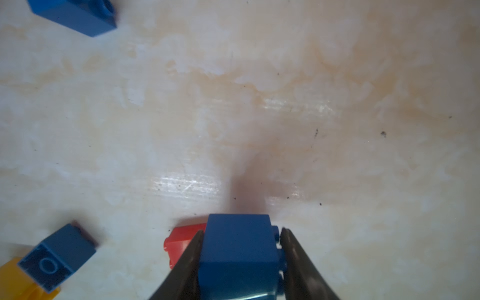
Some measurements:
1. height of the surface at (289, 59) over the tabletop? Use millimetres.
0 millimeters
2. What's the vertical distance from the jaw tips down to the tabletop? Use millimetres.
38 millimeters
